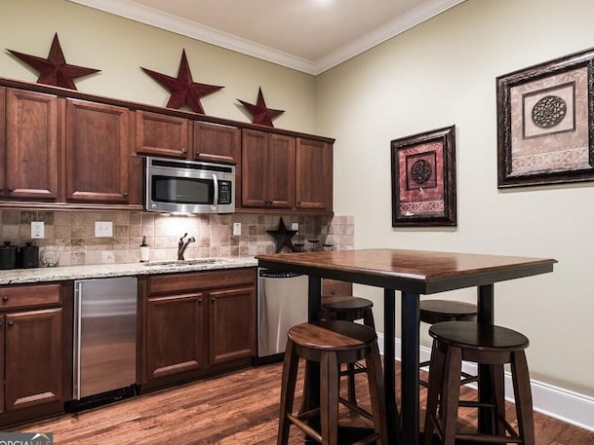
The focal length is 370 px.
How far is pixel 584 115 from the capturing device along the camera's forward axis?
2.21 meters

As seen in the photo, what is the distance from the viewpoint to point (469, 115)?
283 centimetres

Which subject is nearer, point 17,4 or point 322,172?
point 17,4

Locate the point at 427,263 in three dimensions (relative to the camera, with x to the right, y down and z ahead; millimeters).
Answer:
(573, 180, 1628)

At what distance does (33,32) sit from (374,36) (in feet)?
9.33

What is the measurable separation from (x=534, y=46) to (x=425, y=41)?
935 mm

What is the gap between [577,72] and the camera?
2.24 meters

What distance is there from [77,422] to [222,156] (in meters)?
2.22

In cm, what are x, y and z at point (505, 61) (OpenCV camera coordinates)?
(147, -113, 260)

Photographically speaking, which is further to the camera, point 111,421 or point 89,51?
point 89,51

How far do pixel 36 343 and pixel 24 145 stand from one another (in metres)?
1.28

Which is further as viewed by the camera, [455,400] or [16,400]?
[16,400]

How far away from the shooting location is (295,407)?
2472mm

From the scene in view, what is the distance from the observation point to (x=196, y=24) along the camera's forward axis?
341cm

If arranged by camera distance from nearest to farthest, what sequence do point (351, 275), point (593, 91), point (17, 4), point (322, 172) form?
point (351, 275)
point (593, 91)
point (17, 4)
point (322, 172)

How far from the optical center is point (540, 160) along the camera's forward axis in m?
2.40

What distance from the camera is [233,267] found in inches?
121

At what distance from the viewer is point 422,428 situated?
2.19 m

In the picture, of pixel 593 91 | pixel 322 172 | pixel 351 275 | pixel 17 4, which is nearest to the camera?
pixel 351 275

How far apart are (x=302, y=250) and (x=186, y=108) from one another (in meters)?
1.90

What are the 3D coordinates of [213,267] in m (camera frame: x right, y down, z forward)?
(-0.67, 0.36, 2.94)

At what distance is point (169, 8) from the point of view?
315 cm

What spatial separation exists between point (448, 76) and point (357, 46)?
3.76 ft
